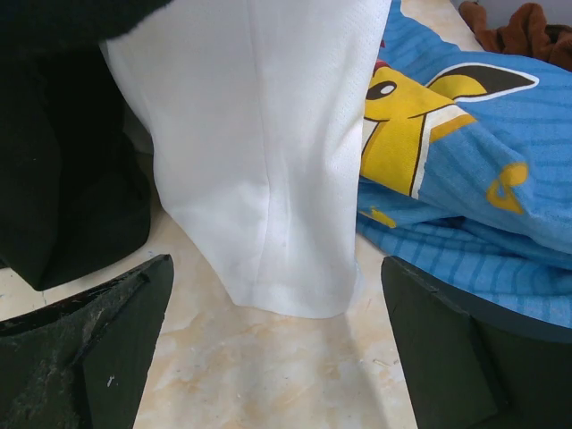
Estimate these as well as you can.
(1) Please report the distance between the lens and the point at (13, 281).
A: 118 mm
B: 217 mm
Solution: B: 217 mm
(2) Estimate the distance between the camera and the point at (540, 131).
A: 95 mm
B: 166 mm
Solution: B: 166 mm
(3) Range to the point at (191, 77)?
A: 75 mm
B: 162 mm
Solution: B: 162 mm
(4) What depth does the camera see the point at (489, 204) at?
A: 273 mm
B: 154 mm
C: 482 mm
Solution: B: 154 mm
